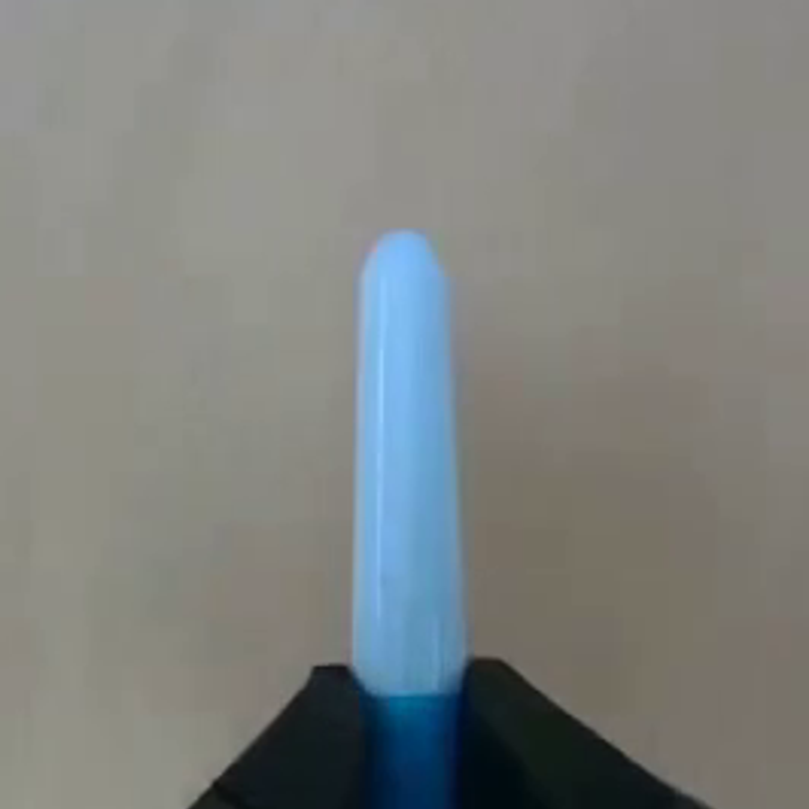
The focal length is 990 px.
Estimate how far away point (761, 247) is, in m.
0.135
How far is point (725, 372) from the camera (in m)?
0.137
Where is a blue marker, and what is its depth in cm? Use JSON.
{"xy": [412, 643], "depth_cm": 10.3}
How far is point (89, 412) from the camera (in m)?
0.151
